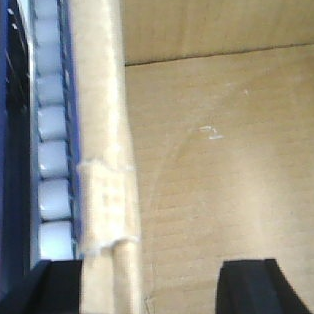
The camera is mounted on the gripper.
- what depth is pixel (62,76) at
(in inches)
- 16 in
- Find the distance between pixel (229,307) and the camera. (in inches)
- 4 in
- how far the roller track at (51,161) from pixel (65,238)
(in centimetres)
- 6 cm
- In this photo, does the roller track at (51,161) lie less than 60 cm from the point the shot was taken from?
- yes
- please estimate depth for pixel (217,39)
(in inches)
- 13 in
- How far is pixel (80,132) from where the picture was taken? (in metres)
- 0.11 m
